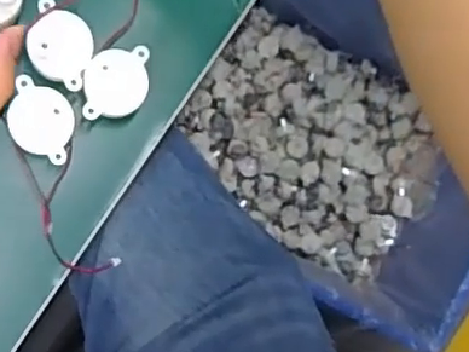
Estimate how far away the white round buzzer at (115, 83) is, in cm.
35.2
